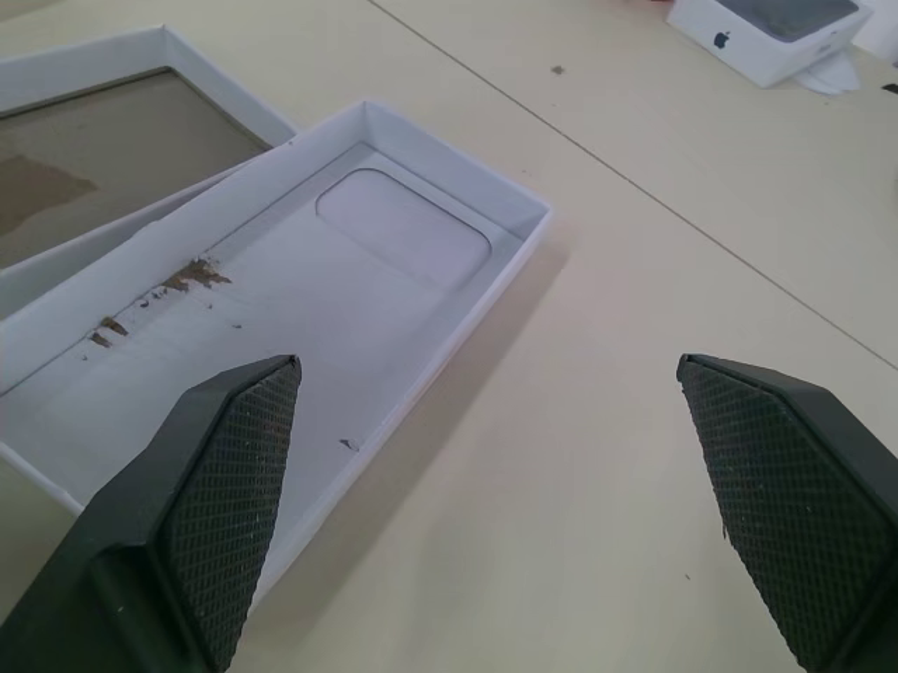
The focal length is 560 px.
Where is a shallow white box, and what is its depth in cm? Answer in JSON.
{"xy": [362, 244], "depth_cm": 23.1}
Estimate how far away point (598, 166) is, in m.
0.307
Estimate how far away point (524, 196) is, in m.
0.234
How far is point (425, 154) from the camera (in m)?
0.250
